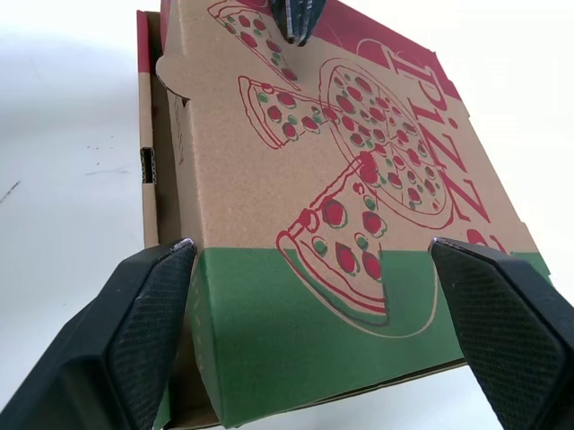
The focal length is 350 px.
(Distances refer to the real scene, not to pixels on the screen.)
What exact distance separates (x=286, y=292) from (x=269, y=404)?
3.0 centimetres

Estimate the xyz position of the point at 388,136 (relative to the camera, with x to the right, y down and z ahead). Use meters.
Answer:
(0.052, -0.041, 0.180)

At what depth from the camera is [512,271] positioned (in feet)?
0.237

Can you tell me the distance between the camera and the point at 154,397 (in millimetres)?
72

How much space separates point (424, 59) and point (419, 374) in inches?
8.85

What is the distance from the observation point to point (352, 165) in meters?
0.151

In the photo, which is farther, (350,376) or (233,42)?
(233,42)

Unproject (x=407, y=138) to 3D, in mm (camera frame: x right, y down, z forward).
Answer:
(65, -42, 190)

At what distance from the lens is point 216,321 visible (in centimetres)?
8.9

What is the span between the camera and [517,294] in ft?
0.219

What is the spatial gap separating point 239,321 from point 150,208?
6.4cm

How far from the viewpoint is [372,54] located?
21.4cm

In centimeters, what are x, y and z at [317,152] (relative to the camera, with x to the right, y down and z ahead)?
(1.2, -2.5, 14.1)

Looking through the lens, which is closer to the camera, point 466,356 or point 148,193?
point 466,356

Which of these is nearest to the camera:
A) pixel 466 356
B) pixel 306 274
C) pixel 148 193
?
pixel 466 356

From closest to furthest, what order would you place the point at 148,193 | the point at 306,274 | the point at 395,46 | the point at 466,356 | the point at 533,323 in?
the point at 533,323, the point at 466,356, the point at 306,274, the point at 148,193, the point at 395,46

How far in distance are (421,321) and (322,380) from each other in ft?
0.167

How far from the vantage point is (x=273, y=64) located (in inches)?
6.00

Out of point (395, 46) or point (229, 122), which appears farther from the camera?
point (395, 46)

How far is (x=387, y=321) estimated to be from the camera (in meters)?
0.119

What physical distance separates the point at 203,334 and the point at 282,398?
0.026 metres

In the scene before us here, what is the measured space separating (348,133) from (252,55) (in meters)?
0.054

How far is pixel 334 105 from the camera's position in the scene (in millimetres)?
166
